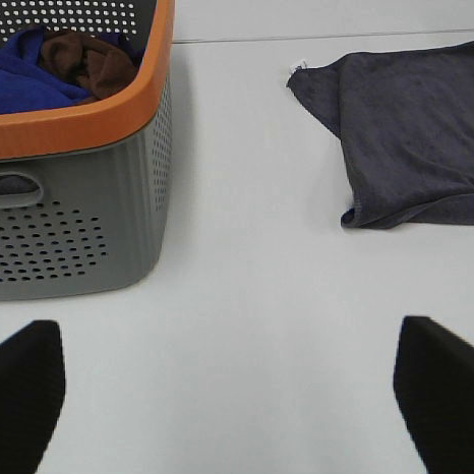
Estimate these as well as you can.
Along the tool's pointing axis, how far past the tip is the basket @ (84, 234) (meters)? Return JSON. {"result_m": 0.228}
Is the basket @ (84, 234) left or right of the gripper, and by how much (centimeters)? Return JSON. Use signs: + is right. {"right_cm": -9.8}
